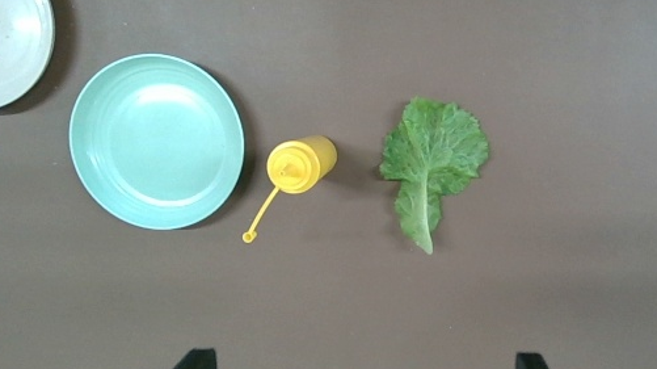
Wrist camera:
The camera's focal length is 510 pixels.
Which vertical line of a 3x3 composition grid lies farther from the green lettuce leaf: right or left?
[A] left [B] right
[A]

Suppose the green lettuce leaf gets towed away from the yellow squeeze bottle at x=300, y=163. Which side of the green lettuce leaf is at the front, left or right?
[A] left [B] right
[B]

